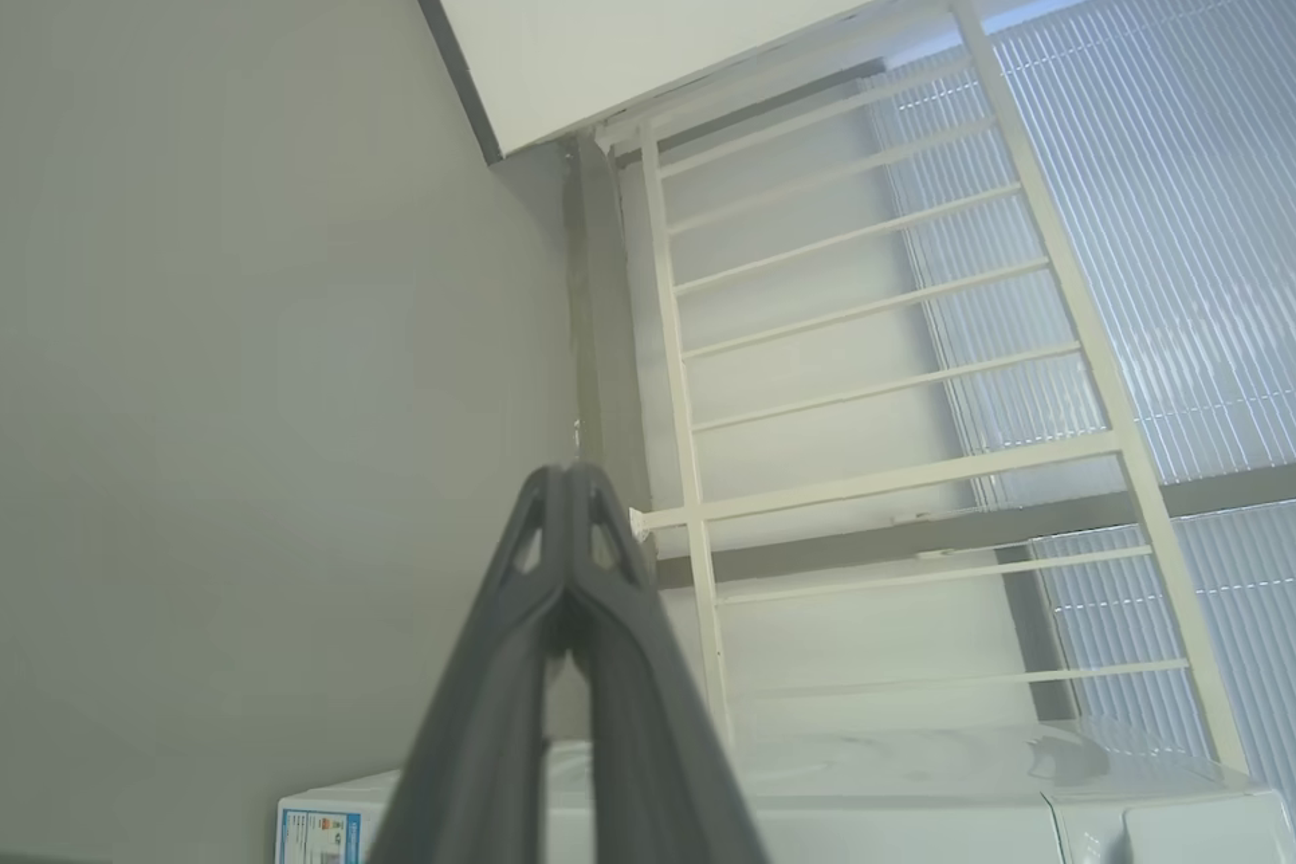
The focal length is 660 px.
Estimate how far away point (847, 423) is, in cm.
115.4
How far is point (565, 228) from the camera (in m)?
1.506
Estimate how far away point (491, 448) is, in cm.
108.3
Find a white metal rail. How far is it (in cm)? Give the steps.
Position in the image: (1118, 443)
Endpoints: (676, 527), (1117, 367)
Size in the image = √((1117 − 676)² + (527 − 367)²) = 469 px
Real size ≈ 72.8 cm
Depth = focal length × real size / size in the image = 660 × 72.8 / 469 = 102.4 cm
